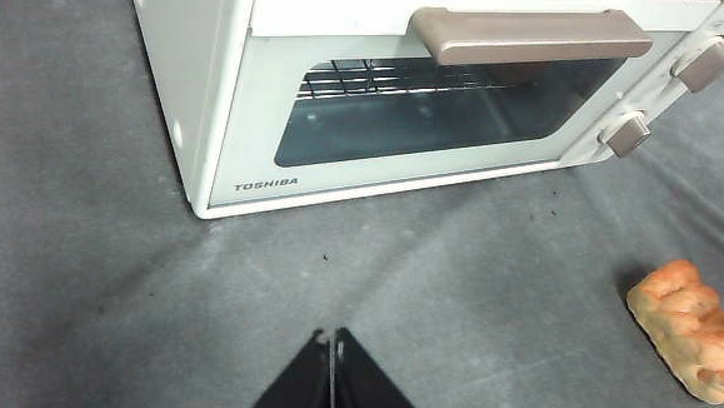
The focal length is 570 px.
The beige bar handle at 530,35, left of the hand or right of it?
Right
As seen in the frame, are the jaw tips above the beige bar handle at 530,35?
No
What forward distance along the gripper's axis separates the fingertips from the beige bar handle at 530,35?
16.3 centimetres
